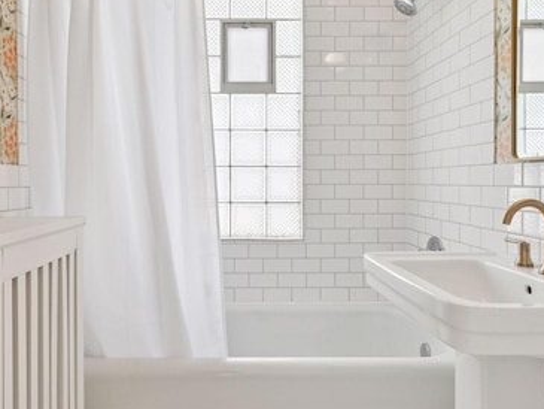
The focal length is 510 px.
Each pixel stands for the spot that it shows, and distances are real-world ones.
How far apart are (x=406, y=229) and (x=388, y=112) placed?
695 millimetres

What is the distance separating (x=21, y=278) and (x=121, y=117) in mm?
957

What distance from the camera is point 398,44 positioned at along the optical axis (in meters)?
3.07

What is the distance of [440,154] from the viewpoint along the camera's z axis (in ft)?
8.58

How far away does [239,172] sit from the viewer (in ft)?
10.3

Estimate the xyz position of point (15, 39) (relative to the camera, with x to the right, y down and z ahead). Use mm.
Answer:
(-989, -635, 1873)

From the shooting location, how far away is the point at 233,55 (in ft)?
10.3

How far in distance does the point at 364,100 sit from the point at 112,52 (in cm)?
166

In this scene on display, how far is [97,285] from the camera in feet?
6.19

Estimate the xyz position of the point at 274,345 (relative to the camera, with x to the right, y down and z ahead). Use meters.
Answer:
(0.01, 0.78, 2.89)

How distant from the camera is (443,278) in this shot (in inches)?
71.3

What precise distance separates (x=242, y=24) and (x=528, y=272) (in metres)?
2.16

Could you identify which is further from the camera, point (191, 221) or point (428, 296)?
point (191, 221)

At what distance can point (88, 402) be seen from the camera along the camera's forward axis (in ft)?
5.86

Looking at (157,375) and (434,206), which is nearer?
(157,375)

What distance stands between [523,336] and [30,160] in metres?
1.70

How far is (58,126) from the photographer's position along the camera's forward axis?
192 cm

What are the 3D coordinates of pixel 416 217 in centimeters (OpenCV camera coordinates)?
(80, 7, 295)

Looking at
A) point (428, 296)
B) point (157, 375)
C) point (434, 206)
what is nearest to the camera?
point (428, 296)

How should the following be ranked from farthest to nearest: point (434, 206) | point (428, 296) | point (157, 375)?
point (434, 206) → point (157, 375) → point (428, 296)

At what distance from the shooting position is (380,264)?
162cm

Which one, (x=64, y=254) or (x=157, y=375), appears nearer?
(x=64, y=254)

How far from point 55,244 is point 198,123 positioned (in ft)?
2.72
